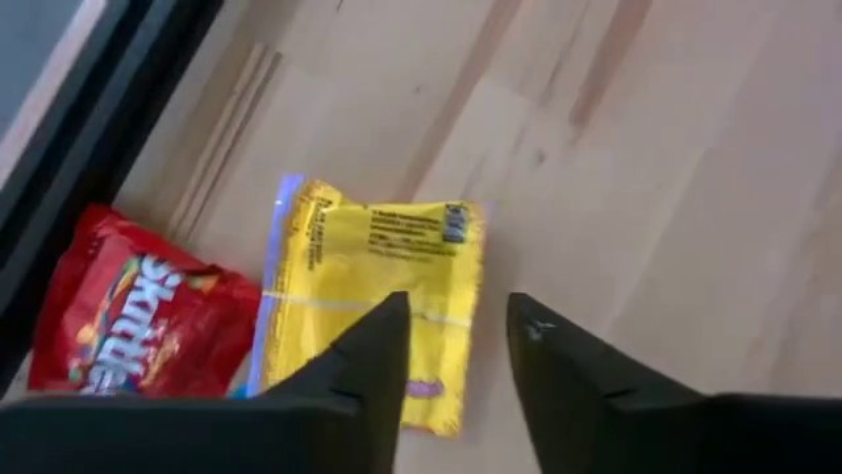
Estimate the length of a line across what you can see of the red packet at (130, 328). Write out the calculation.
Actual size: about 6.8 cm
Endpoints: (48, 287), (231, 379)
Apparent size = sqrt((231 - 48)^2 + (379 - 287)^2) = 205 px
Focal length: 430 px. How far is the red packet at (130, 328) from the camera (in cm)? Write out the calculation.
Distance from the camera = focal length * actual size / apparent size = 430 * 6.8 / 205 = 14.3 cm
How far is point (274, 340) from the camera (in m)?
0.138
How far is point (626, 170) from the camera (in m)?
0.158
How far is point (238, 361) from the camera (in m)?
0.150
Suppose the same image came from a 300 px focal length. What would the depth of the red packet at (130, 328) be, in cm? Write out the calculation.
Distance from the camera = focal length * actual size / apparent size = 300 * 6.8 / 205 = 10.0 cm
